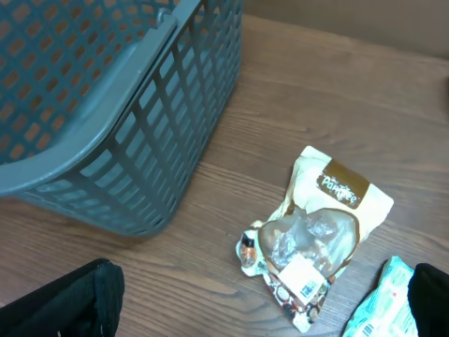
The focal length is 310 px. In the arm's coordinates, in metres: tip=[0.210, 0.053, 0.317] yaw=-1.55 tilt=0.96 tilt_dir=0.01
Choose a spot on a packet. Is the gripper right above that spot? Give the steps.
Packet: at (296, 248)
Spot straight below the gripper: (259, 322)
Offset right in the picture ≈ 0.046 m
Offset up in the picture ≈ 0.083 m
Picture right, in the arm's axes = (cos(yaw), sin(yaw)) = (cos(-1.55), sin(-1.55)) = (0.021, -1.000)
Picture up, in the arm's axes = (-sin(yaw), cos(yaw)) = (1.000, 0.021)
Move = offset right × picture right + offset up × picture up = 0.046 × (0.021, -1.000) + 0.083 × (1.000, 0.021) = (0.084, -0.044) m
New position = tip + move = (0.210, 0.053) + (0.084, -0.044) = (0.294, 0.009) m
Length of the move = √(0.084² + (-0.044)²) = 0.095 m
Lined up (within 0.02 m)? 0.095 ≥ 0.02, so no
